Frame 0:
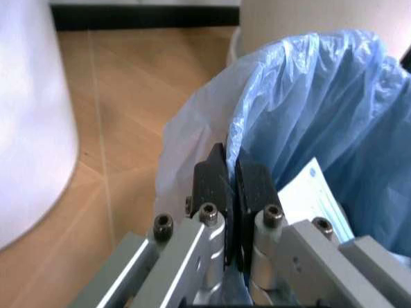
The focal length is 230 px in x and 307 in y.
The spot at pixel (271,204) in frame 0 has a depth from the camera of 89 millimeters.
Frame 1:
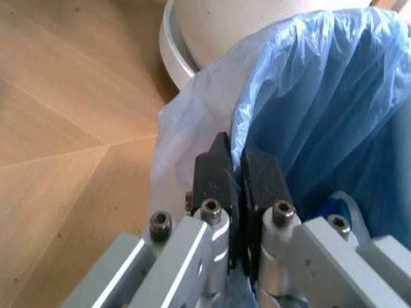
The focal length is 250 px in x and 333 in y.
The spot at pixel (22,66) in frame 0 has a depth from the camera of 293 millimeters.
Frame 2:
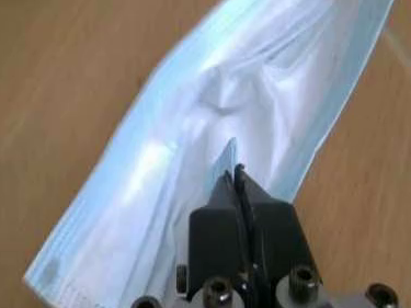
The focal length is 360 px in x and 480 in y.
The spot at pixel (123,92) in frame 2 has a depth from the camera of 212 millimeters.
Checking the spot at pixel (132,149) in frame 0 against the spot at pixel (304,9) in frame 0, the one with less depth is the spot at pixel (304,9) in frame 0.
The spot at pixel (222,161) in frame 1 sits 112 millimeters from the camera.
